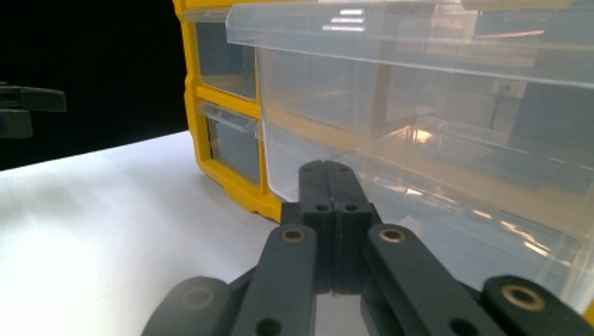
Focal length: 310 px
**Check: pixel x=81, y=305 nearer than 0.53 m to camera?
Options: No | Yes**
Yes

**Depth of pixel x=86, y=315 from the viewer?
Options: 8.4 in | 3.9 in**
8.4 in

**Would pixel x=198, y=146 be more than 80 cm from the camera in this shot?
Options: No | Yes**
No

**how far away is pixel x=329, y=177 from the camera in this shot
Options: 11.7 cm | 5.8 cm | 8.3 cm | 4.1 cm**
11.7 cm

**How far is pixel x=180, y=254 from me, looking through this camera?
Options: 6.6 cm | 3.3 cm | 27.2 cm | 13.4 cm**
27.2 cm

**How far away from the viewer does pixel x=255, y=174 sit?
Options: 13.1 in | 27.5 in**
13.1 in

